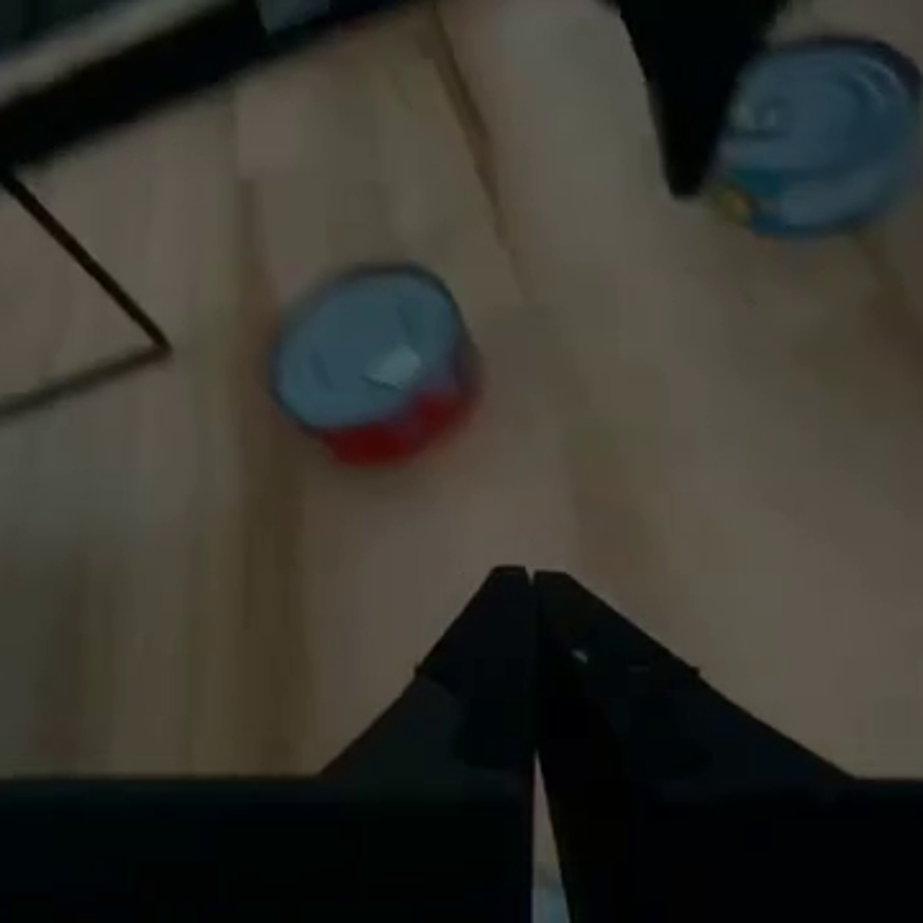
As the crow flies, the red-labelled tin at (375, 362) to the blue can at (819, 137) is 198 mm.
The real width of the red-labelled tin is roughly 78 mm.
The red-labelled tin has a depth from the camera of 336 mm.
